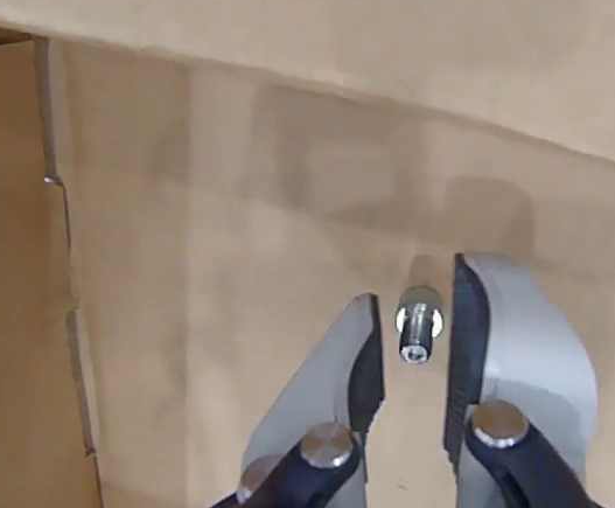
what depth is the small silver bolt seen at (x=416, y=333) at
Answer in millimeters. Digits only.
125
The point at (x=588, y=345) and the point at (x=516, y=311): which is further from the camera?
point at (x=588, y=345)
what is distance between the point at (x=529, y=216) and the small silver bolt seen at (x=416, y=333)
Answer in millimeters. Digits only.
37
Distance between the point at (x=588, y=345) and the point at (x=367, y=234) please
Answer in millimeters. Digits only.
64
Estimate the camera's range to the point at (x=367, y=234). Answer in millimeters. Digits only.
134
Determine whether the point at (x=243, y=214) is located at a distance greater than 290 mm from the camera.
No.
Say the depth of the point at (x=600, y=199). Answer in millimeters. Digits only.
117
